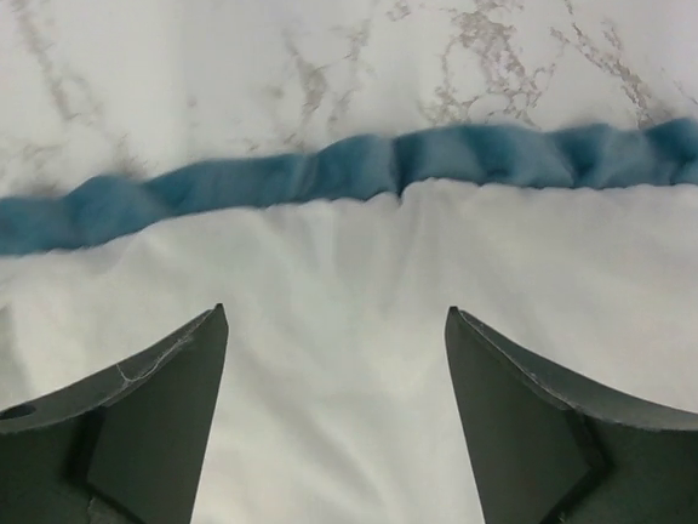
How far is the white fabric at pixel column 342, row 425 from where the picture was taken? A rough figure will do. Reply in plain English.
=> Along the camera's viewing axis, the white fabric at pixel column 342, row 425 is 27cm out.
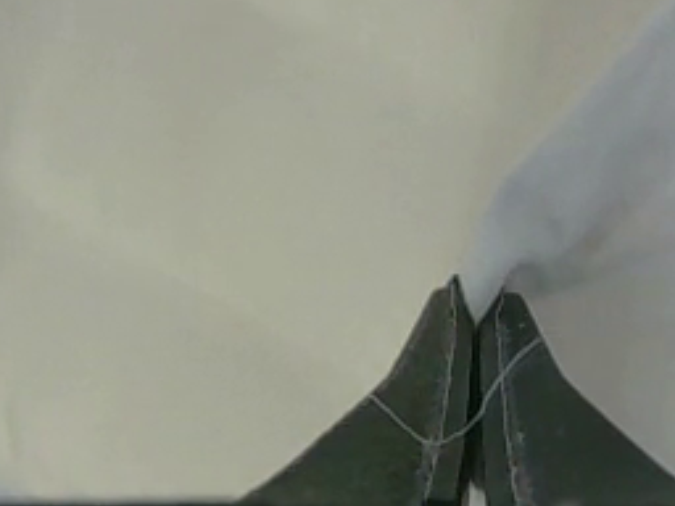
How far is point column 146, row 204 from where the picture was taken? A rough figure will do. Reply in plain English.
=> Along the camera's viewing axis, point column 146, row 204 is 24cm out.
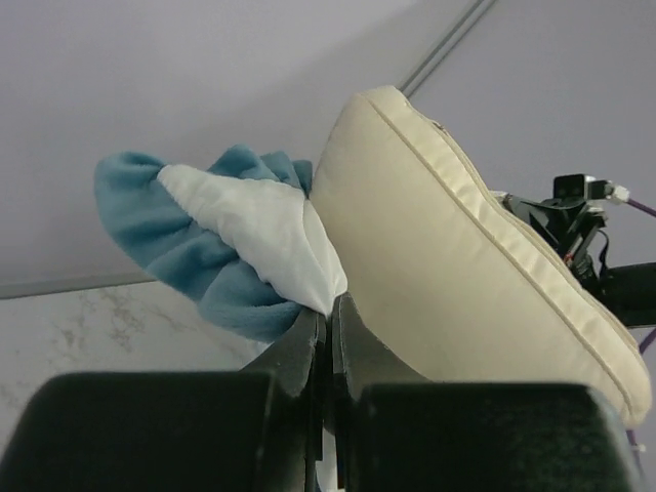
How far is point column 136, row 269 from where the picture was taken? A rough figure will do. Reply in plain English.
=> Along the camera's viewing axis, point column 136, row 269 is 80cm out.
